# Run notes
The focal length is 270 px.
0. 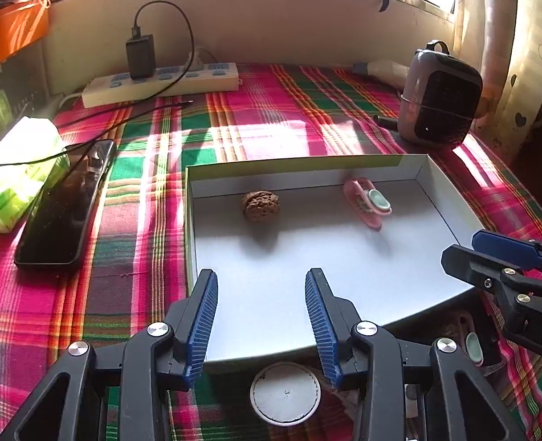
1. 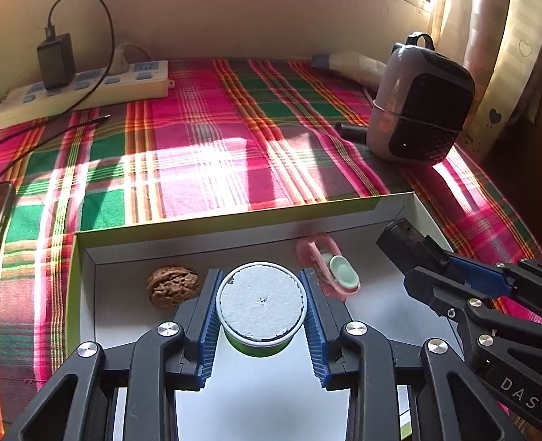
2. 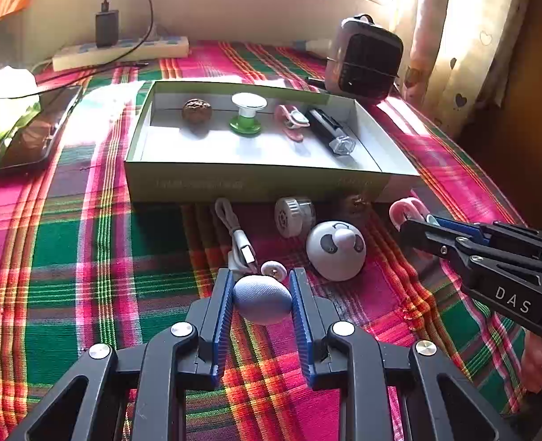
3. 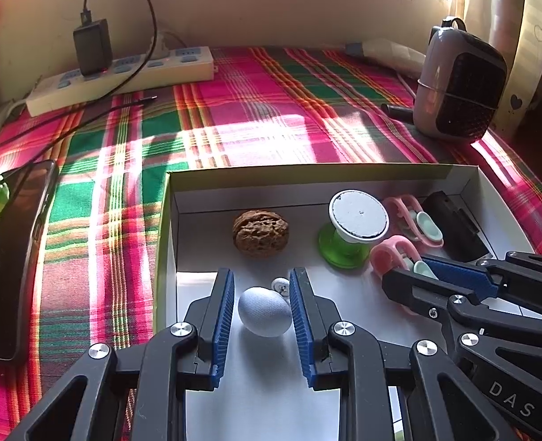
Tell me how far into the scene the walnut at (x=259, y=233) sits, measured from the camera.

It's about 0.136 metres away.

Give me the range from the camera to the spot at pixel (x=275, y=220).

0.143 metres from the camera.

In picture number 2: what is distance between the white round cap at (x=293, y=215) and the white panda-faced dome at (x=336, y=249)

Best guess: 0.034 metres.

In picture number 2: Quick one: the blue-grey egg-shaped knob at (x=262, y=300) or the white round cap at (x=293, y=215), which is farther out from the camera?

The farther one is the white round cap.

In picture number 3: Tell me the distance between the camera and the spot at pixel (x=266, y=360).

About 0.118 metres from the camera.

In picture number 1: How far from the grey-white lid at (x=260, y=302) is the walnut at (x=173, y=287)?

Best guess: 0.060 metres.

